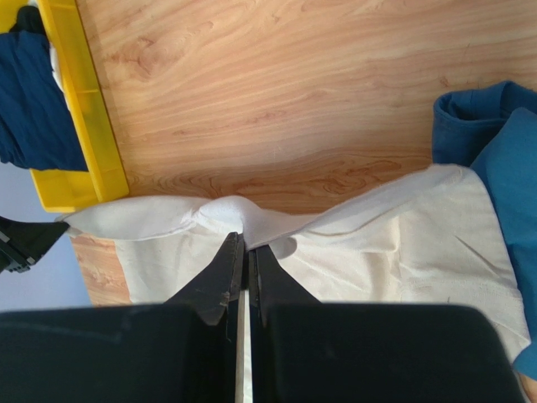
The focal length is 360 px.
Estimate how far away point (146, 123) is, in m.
0.535
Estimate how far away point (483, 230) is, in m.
0.269
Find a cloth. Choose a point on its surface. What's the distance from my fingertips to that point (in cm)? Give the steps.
Where the fingertips would meet: pixel (247, 242), depth ≈ 14.9 cm
Cloth: pixel (36, 140), depth ≈ 60.9 cm
Ahead = object depth − fingertip depth = 60.9 − 14.9 = 46.0 cm
Right of the fingertips ≈ -36.1 cm
Down from the fingertips ≈ -11.9 cm
Total distance = √(ahead² + right² + down²) = √(46.0² + (-36.1)² + (-11.9)²) = 59.7 cm
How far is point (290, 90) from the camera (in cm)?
37.3
